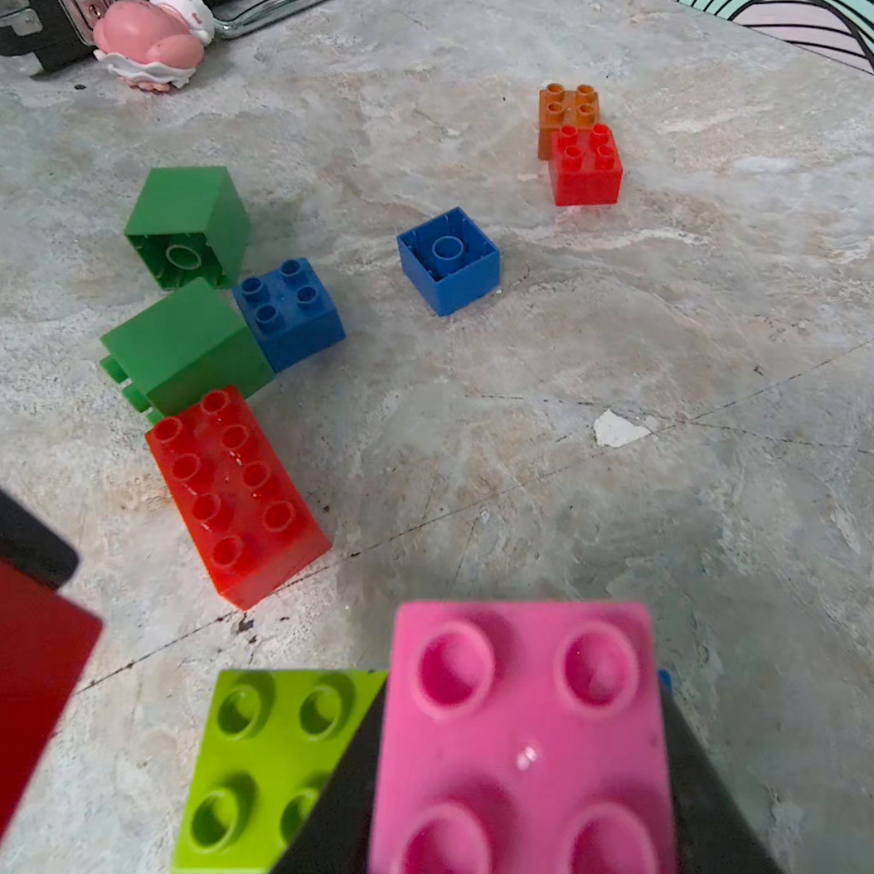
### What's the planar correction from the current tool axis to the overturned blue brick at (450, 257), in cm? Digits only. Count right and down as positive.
(-2.7, -2.2)

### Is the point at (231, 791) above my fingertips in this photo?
no

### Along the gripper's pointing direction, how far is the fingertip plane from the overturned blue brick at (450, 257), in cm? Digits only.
17.1

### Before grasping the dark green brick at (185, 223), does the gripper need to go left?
yes

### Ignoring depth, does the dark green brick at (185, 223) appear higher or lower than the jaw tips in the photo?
higher

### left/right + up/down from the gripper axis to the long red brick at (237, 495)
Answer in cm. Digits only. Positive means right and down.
(-8.9, 2.6)

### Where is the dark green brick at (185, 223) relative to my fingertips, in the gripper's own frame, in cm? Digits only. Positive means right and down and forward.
(-13.8, -3.5, 17.1)

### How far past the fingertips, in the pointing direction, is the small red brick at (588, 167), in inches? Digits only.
8.9

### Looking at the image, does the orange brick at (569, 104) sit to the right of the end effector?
yes

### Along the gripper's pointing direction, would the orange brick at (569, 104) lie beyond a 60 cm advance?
no

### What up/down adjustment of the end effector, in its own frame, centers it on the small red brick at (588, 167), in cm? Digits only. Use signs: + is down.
-4.8

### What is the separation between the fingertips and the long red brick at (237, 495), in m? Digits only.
0.124

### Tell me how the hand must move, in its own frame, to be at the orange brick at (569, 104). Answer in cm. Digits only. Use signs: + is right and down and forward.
(3.0, -7.3, 27.8)

